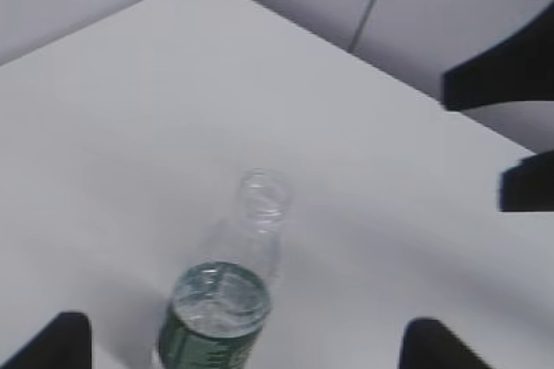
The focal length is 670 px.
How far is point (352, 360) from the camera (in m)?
0.488
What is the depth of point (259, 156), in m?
0.633
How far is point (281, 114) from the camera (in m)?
0.691
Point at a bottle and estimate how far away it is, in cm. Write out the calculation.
Pixel: (220, 298)
Edge pixels: (187, 269), (270, 308)
Size in the image = √((270 - 187)² + (308 - 269)²) = 92 px
Physical size ≈ 5.6 cm
Depth = focal length · physical size / size in the image = 670 · 5.6 / 92 = 40.8 cm
